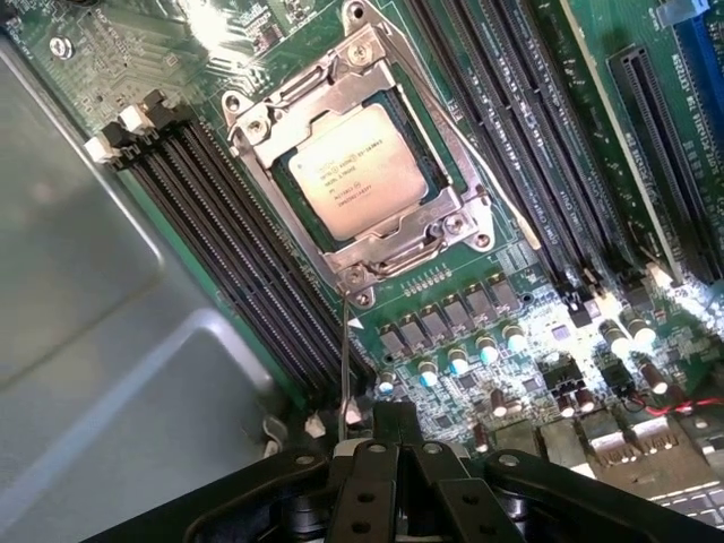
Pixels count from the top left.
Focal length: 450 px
From this vantage point, how far off is the motherboard at [543, 273]? Tell me briefly.
=> In camera coordinates, the motherboard at [543, 273] has a depth of 7.1 inches.
Give the depth of the cpu at [360, 174] relative to the camera. Tell me briefly.
=> Relative to the camera, the cpu at [360, 174] sits at a depth of 6.5 inches.
For point [298, 389] and point [327, 84], whose distance to the camera is larger? Tell me briefly.
=> Comparing how far point [298, 389] and point [327, 84] are from the camera, the farther is point [298, 389].
For point [419, 235] and point [347, 377], which is farther from the camera? Tell me briefly.
=> Between point [419, 235] and point [347, 377], the object deeper in the scene is point [347, 377].
